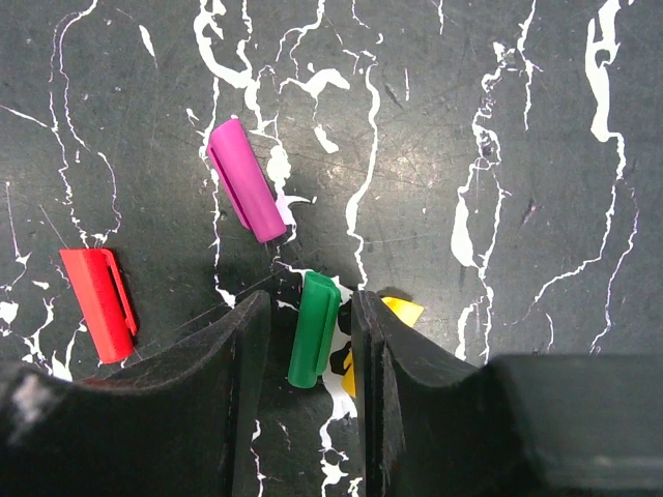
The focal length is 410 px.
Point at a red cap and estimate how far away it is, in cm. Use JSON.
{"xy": [98, 302], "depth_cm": 13.6}
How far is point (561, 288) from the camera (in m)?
0.166
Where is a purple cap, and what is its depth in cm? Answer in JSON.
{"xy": [247, 179], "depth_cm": 13.7}
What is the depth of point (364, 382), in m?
0.114
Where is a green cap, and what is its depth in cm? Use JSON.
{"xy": [312, 343], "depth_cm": 14.7}
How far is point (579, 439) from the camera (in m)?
0.030
